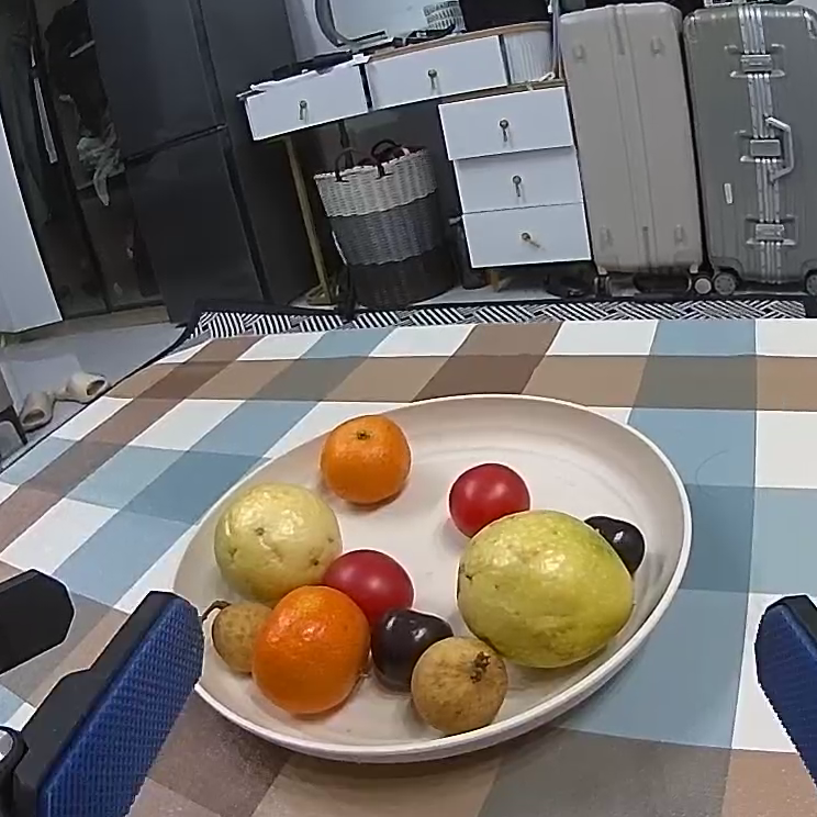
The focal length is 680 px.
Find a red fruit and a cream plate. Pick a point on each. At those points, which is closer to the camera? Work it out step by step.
Red fruit: at (488, 492), depth ≈ 25.6 cm
Cream plate: at (579, 462), depth ≈ 29.6 cm
Depths: 25.6 < 29.6
Answer: red fruit
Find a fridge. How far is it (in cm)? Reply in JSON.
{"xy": [188, 17], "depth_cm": 186.7}
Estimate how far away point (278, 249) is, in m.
2.370
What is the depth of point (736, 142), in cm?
156.4
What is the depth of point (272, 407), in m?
0.434
